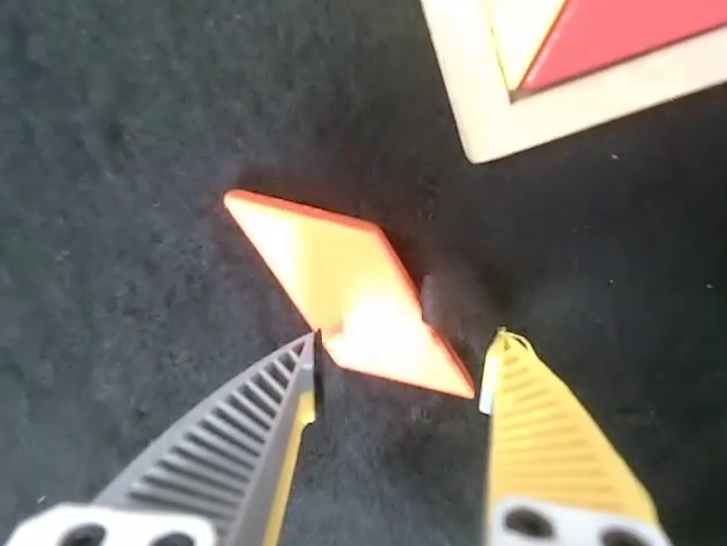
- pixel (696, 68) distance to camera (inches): 4
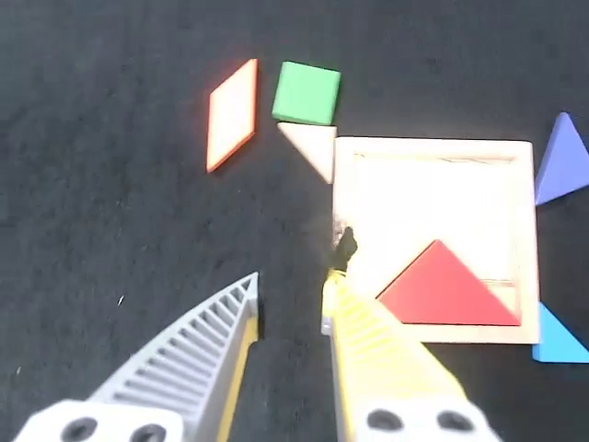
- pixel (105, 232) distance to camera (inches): 10
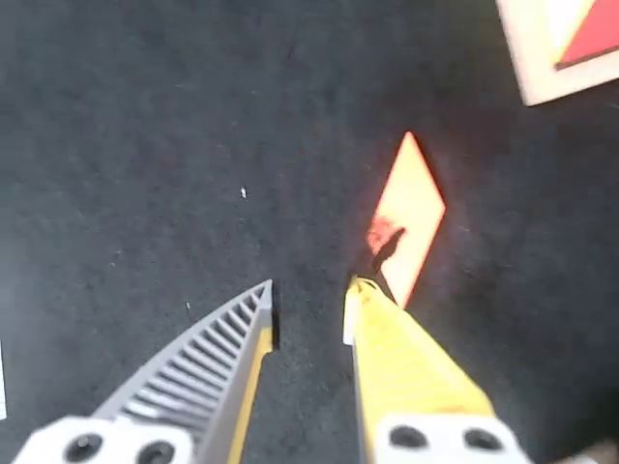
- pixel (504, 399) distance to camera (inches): 8
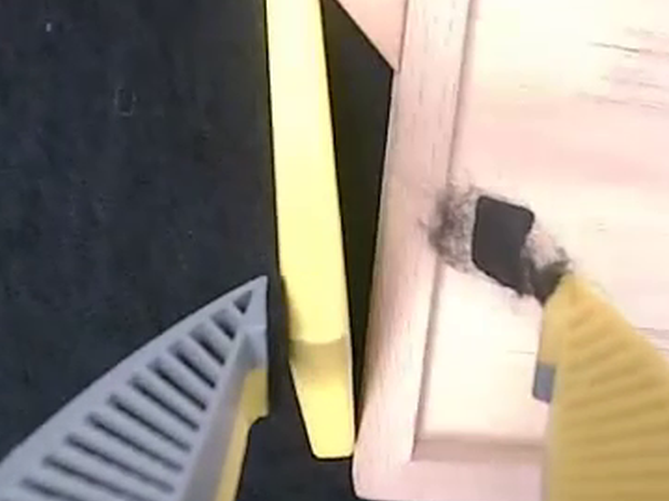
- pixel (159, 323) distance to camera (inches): 6
